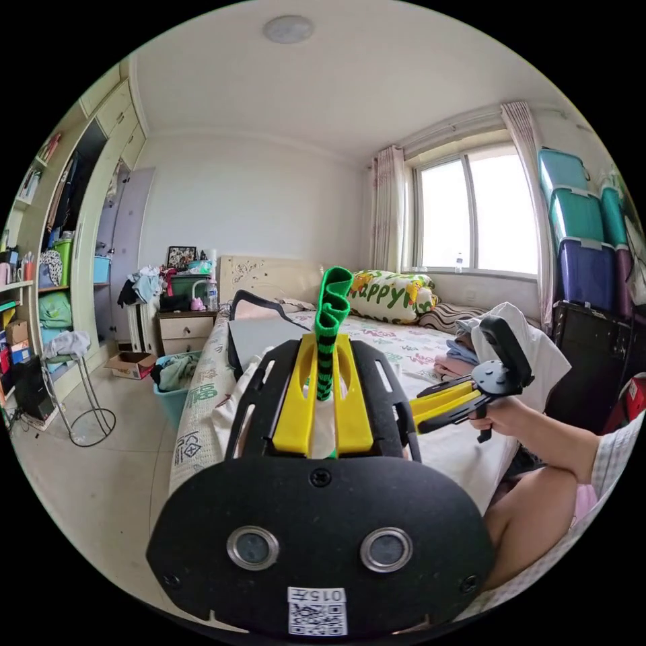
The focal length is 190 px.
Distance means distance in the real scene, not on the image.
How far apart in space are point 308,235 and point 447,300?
194.8 centimetres

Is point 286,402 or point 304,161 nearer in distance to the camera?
point 286,402

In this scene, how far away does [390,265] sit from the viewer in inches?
87.25

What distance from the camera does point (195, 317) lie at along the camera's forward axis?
1.510m

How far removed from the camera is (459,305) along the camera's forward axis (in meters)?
1.571

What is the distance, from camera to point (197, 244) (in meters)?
1.828

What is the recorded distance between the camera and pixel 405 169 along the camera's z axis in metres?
1.953

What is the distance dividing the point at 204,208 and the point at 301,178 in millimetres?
1393

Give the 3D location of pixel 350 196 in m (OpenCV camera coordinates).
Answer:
(0.404, -2.107, 2.584)

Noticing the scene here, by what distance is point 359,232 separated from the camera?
278.3 centimetres

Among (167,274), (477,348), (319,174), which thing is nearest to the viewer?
(477,348)

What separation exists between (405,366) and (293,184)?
2.721 meters

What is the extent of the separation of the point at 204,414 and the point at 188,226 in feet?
7.864

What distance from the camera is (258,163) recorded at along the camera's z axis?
1.901 metres

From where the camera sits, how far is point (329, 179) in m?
2.379

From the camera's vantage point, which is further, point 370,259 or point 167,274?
point 370,259

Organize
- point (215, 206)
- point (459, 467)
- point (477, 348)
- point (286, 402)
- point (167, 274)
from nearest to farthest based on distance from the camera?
point (286, 402), point (459, 467), point (477, 348), point (167, 274), point (215, 206)

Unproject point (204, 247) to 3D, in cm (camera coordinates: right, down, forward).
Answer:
(-144.1, -95.8, 188.0)

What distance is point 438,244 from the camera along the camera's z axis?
6.354 feet

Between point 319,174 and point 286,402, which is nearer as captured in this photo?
point 286,402

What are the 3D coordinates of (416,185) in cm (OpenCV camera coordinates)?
(128.0, -199.7, 201.8)

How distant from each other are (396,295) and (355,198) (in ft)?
6.864

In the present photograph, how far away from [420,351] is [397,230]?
1830 mm
